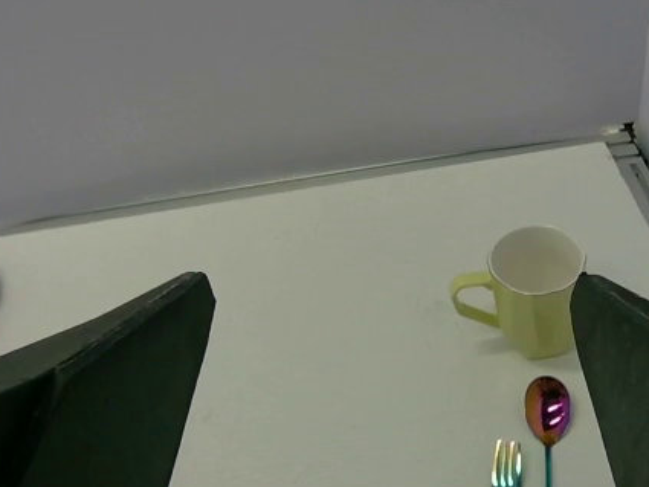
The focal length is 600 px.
**How far do I need to slide sideways to line up with the fork at (504, 486) (m)?**
right: 0.094

**Tool tip moves 0.09 meters along its heading. Still short of the fork at (504, 486) afterwards? Answer yes or no.**
no

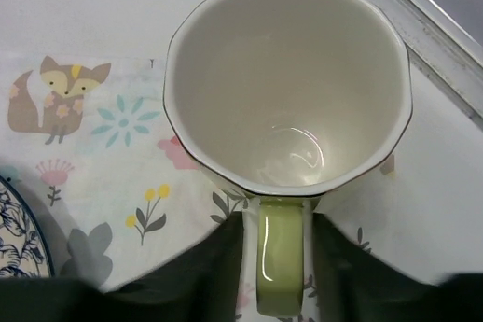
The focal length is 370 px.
**How far do I need to slide sideways to line up with the mug (m)?**
right: 0.005

**Tool tip moves 0.06 meters along its heading. Still short of the metal rail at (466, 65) afterwards? Answer yes or no.**
yes

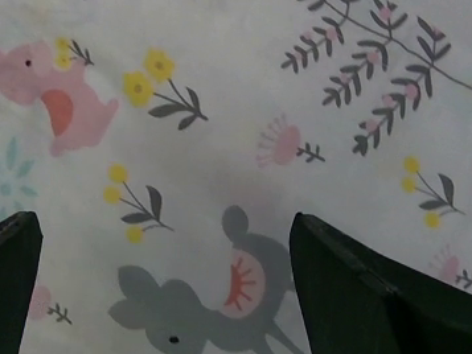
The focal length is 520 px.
**How far do I need to slide sideways to line up with the placemat at (180, 101) (m)?**
right: 0.008

**Tool tip moves 0.2 meters along its heading. Still short of the placemat at (180, 101) afterwards? Answer yes or no.**
no

